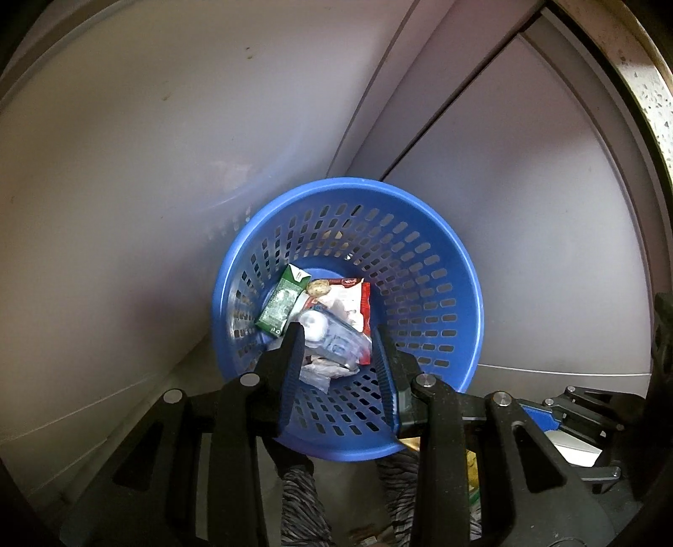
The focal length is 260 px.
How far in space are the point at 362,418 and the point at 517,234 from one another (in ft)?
0.826

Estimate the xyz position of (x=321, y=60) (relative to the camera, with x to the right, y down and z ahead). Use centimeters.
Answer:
(-0.8, -10.5, 10.1)

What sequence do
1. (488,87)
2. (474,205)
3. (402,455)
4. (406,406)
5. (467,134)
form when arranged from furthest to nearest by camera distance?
(402,455) > (474,205) > (467,134) > (488,87) > (406,406)

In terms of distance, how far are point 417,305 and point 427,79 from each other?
10.49 inches

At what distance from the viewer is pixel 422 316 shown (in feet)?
1.048

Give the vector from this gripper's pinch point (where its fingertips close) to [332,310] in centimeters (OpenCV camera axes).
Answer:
(-0.7, 3.2, 26.5)

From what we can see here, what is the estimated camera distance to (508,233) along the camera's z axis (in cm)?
21.6

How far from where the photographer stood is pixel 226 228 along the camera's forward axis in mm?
198

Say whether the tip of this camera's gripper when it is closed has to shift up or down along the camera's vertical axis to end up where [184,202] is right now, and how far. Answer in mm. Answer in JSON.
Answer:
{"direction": "up", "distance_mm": 71}

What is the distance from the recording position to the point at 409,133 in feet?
0.737

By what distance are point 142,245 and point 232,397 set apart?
10.5 cm

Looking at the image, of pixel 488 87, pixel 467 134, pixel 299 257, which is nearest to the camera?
pixel 488 87

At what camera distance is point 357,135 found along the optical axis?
0.245 meters

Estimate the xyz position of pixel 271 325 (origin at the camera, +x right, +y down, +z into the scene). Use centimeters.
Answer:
(-9.3, 8.3, 36.0)

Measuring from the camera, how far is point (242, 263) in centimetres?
20.6

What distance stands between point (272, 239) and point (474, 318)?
0.720 ft

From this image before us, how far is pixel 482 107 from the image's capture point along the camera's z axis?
15.1 centimetres

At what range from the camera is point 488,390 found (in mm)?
473

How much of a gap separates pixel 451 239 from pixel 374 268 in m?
0.155

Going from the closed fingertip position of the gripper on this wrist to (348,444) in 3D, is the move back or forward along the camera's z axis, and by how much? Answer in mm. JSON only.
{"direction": "forward", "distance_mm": 55}

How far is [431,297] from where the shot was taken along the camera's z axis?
0.301 meters

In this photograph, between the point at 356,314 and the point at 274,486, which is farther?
the point at 274,486

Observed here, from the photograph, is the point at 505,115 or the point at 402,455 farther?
the point at 402,455

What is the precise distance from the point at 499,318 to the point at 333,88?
13.42 inches

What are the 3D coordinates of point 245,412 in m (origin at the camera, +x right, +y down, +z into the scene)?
(-0.026, 0.041, 0.062)

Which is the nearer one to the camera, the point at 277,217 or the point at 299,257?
the point at 277,217

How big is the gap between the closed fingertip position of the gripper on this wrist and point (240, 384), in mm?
65
